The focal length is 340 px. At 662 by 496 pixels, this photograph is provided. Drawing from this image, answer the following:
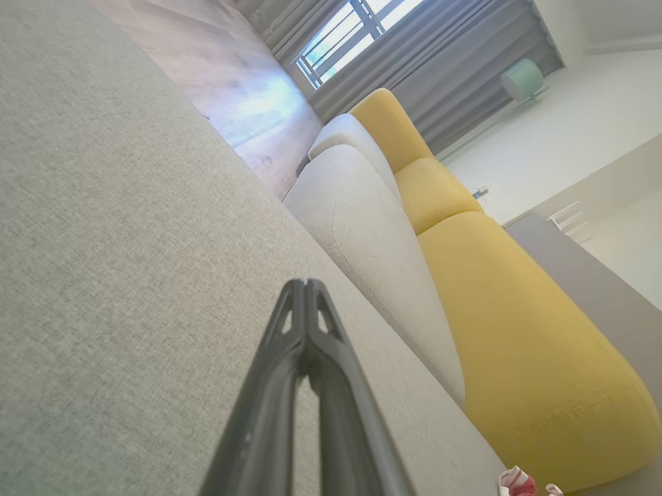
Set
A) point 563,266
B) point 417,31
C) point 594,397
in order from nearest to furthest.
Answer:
point 594,397 → point 563,266 → point 417,31

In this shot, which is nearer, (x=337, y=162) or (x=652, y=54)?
(x=337, y=162)

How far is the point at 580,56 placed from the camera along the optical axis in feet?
10.50

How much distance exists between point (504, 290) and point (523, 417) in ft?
1.41

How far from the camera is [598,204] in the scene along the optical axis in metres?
1.85

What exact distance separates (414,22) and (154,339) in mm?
3813

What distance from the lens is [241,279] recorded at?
0.775ft

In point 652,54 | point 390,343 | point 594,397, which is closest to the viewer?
point 390,343

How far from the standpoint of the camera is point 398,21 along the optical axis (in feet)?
10.58

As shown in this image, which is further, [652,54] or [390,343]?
[652,54]

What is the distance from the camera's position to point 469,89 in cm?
340.4

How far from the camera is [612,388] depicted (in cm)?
72.3

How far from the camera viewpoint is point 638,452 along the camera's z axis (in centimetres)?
74.6

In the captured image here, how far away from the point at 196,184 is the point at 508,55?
3.90m

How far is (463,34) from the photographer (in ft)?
10.58

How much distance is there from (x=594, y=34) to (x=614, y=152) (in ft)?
6.76

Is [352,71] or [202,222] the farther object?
[352,71]

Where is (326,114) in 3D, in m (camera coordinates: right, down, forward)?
(-0.054, -1.394, 3.565)

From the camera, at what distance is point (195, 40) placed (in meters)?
1.65

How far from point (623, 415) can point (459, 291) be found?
0.56 m

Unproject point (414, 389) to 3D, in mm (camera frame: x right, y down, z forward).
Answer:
(97, 165, 393)

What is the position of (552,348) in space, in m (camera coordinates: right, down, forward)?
(0.536, 0.246, 0.840)

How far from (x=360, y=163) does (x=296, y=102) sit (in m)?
1.85
